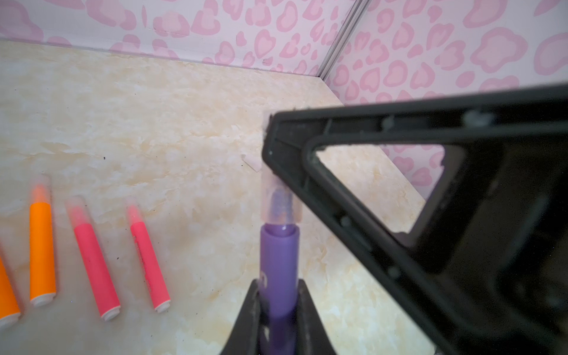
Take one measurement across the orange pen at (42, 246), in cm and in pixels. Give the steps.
Actual size ~ 13.9 cm
Opposite edges: (42, 174), (43, 304)
Apparent size = sqrt((43 - 42)**2 + (304 - 174)**2) = 130 px
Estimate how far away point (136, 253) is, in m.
0.233
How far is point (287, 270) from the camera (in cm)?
7.0
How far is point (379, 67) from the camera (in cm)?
65.5
